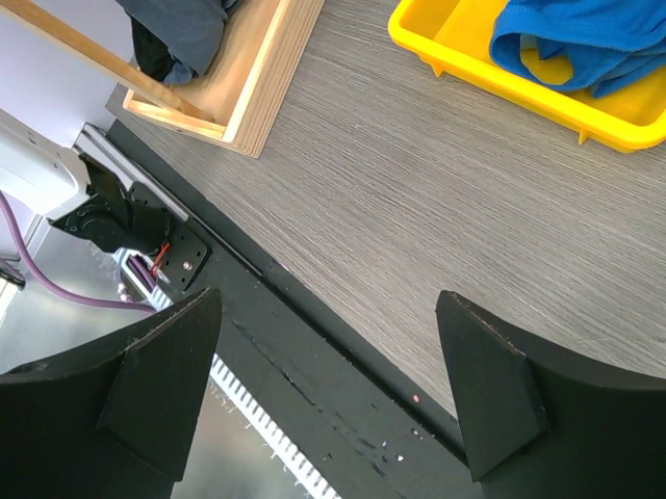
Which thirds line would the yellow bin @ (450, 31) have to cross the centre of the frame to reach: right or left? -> left
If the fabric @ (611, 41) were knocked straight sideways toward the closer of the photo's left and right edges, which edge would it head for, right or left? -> right
